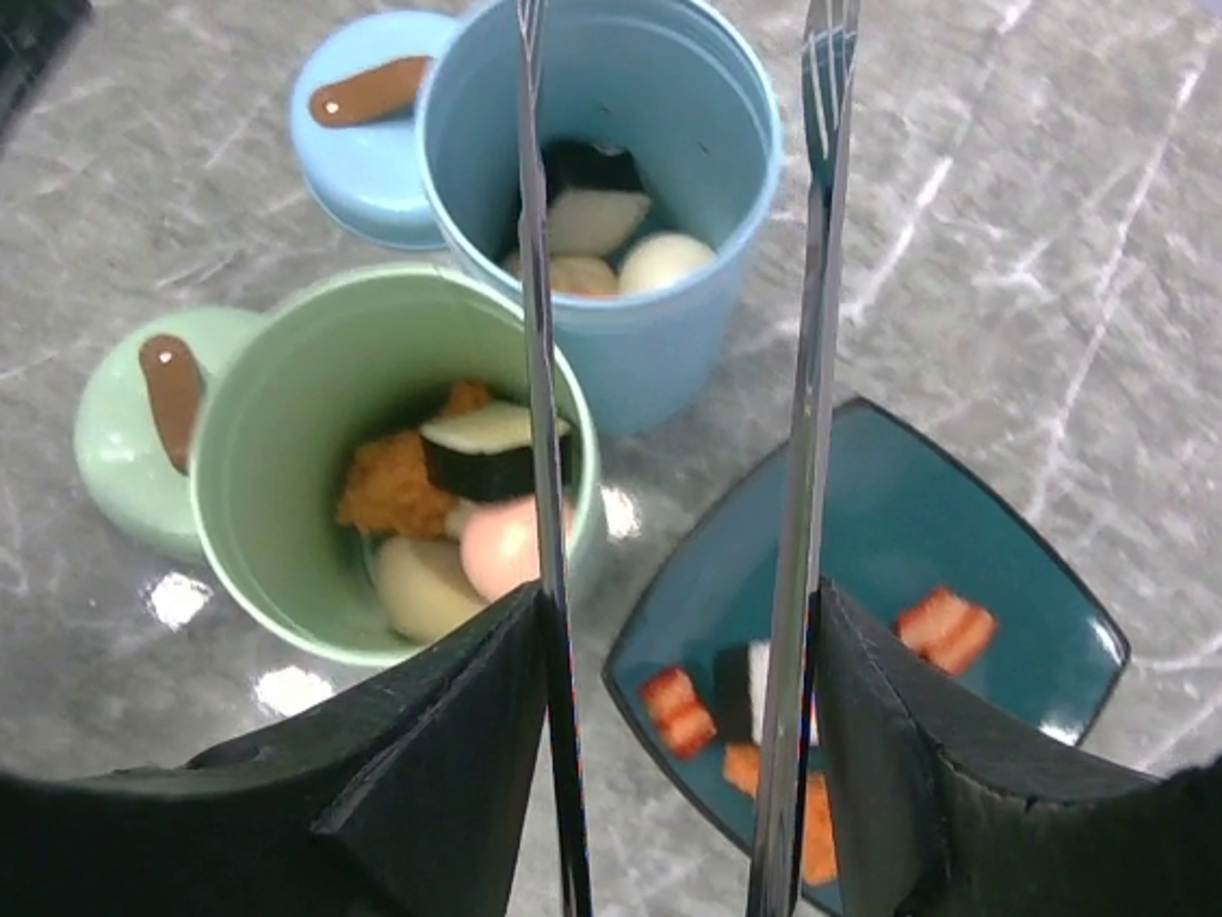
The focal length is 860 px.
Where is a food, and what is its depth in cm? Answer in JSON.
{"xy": [661, 259], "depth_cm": 34.2}
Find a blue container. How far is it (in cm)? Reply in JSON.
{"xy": [653, 74], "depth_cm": 28.6}
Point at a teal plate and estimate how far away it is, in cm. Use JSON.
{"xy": [913, 523], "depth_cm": 37.7}
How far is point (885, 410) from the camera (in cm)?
37.8
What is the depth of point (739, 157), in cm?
29.0
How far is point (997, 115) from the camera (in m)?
0.433
